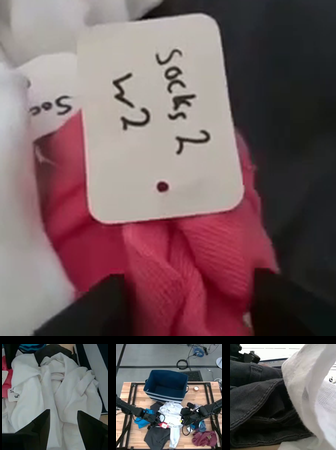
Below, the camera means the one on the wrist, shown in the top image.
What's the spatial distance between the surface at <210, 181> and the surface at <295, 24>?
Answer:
It's about 8.0cm.
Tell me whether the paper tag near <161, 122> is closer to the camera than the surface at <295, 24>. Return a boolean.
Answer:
true
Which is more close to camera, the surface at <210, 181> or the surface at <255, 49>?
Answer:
It looks like the surface at <210, 181> is nearer.
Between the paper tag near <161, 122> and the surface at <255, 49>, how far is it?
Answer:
Just about 6.8cm.
